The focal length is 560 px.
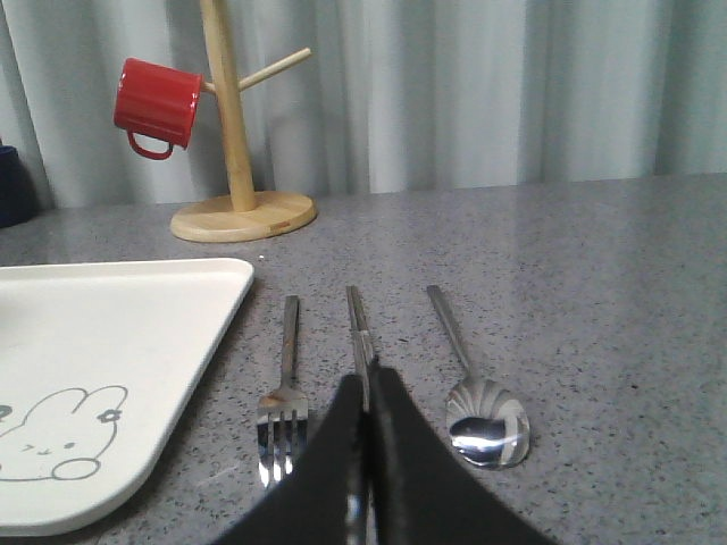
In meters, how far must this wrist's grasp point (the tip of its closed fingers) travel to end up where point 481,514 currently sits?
0.05

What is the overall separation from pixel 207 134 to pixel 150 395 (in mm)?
424

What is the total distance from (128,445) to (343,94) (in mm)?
468

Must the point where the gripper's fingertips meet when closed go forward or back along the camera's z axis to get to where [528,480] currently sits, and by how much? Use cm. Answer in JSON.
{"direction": "forward", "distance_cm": 11.3}

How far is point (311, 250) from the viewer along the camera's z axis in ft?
1.61

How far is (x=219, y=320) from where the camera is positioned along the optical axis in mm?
342

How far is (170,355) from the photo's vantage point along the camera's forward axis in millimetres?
334

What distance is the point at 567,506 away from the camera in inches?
8.48

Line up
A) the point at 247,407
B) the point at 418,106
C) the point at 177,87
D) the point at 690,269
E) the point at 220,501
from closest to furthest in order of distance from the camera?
the point at 220,501, the point at 247,407, the point at 690,269, the point at 177,87, the point at 418,106

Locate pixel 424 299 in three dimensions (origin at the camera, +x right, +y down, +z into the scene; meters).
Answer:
(0.045, 0.028, 0.391)

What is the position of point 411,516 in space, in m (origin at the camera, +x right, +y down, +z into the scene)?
(0.006, 0.030, 0.066)

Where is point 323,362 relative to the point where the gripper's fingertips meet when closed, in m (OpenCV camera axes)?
(-0.024, 0.027, 0.205)

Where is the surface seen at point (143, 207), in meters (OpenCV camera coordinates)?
(-0.254, -0.061, 0.660)

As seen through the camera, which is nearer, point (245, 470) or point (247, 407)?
point (245, 470)

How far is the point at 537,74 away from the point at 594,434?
46.6 cm

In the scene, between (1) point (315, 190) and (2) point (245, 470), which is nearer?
(2) point (245, 470)

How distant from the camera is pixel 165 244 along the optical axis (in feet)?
1.74

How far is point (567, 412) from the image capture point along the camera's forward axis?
0.27 metres

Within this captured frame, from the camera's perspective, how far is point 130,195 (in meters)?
0.70

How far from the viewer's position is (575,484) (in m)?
0.23

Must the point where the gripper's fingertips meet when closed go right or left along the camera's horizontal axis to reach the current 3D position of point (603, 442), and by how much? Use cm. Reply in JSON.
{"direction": "right", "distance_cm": 10.4}

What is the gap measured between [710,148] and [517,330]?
0.46 m

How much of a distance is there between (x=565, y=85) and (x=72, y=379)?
0.56 metres

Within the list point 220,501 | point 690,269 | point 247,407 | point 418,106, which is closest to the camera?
point 220,501

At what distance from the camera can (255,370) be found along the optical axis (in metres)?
0.32

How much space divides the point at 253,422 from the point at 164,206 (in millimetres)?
443

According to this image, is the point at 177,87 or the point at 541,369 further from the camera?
the point at 177,87
